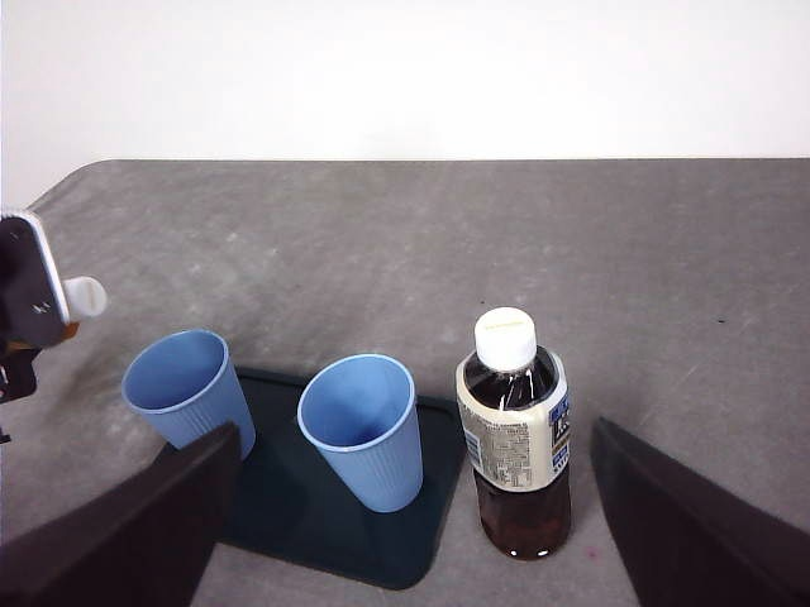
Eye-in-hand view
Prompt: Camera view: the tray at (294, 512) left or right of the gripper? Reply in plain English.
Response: With the gripper as reference, the tray at (294, 512) sits to the left.

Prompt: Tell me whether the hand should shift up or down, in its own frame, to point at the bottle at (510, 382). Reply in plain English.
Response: In the end effector's frame, the vertical direction toward the bottle at (510, 382) is down.

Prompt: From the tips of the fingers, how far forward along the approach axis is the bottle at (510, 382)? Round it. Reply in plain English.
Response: For the fingertips to be even with the bottle at (510, 382), the arm must advance 15 centimetres.

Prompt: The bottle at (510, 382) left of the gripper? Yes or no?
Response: no

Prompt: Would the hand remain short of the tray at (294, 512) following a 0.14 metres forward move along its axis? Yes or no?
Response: yes

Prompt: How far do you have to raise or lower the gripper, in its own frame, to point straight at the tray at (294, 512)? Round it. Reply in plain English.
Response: For the arm to point straight at the tray at (294, 512), its up/down shift in the gripper's own frame is 25 centimetres down.

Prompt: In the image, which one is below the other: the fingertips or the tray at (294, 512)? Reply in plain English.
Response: The tray at (294, 512) appears below the fingertips in the image.

